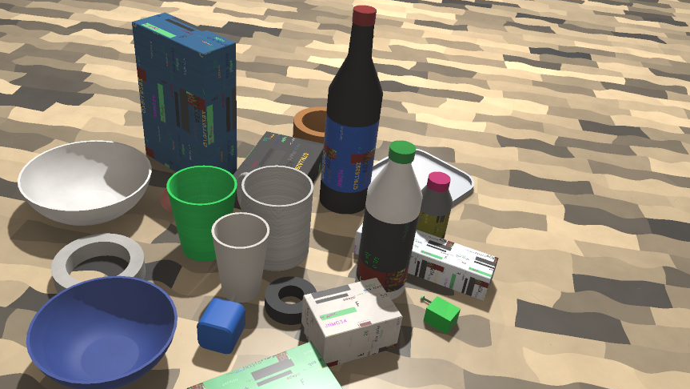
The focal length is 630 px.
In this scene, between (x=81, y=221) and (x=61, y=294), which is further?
(x=81, y=221)

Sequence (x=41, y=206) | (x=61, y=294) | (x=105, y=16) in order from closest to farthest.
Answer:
(x=61, y=294)
(x=41, y=206)
(x=105, y=16)

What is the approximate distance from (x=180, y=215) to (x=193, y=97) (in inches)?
7.53

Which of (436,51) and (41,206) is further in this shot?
(436,51)

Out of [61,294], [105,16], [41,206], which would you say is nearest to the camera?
[61,294]

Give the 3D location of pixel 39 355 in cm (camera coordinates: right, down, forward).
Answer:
(-31.4, 16.6, 64.9)

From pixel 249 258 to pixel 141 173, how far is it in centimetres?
28.9

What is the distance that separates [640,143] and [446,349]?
70.2cm

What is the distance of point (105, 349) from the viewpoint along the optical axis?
0.704 meters

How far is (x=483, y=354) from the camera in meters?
0.754

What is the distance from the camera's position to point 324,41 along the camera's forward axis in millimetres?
1488

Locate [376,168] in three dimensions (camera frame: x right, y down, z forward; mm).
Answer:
(53, -43, 1057)

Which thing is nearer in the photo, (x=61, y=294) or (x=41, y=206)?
(x=61, y=294)

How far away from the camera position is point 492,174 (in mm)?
1080

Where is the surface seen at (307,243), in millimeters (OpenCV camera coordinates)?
(-51, 66, 851)

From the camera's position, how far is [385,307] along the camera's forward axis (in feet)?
2.383

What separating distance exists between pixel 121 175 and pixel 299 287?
351 millimetres

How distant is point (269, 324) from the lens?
0.761 m

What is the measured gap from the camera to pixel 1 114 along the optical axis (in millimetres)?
1093

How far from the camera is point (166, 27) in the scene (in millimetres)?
897

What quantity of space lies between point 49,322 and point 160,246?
7.80 inches

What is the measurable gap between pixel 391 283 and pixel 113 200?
16.84 inches

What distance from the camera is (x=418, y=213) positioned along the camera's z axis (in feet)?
2.467
